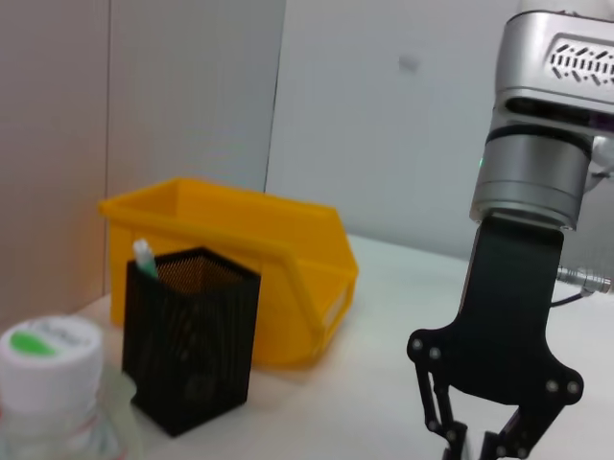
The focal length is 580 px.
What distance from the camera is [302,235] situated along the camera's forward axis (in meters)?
0.603

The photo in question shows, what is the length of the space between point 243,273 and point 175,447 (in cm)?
13.1

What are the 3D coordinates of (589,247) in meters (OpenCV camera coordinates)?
(1.245, 0.065, 2.546)

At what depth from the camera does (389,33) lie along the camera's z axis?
855mm

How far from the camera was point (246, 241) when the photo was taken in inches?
18.84

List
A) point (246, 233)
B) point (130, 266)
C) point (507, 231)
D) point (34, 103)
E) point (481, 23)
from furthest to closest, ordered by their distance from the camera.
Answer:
point (481, 23)
point (246, 233)
point (34, 103)
point (130, 266)
point (507, 231)

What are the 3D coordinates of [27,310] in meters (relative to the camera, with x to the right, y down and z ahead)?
(-0.240, 0.068, 0.519)

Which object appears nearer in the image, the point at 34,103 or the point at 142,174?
the point at 34,103

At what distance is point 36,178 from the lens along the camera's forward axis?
1.622 feet

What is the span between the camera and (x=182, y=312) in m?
0.390

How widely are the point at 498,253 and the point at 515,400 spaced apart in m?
0.070

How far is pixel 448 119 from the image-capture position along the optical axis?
2.840 ft

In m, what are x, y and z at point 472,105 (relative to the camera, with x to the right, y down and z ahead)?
(0.249, -0.184, 0.852)

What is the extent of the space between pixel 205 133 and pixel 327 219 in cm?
24.1

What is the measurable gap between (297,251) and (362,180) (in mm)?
349

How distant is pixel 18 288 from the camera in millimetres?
503

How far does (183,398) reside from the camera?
1.353 ft

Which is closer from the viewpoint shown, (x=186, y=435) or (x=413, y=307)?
(x=186, y=435)

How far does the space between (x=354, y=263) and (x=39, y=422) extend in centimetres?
43.8

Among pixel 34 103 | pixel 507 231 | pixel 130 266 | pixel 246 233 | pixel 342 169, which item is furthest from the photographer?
pixel 342 169

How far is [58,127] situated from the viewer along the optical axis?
0.504 meters

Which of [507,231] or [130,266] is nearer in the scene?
[507,231]

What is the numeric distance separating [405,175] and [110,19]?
1.671ft
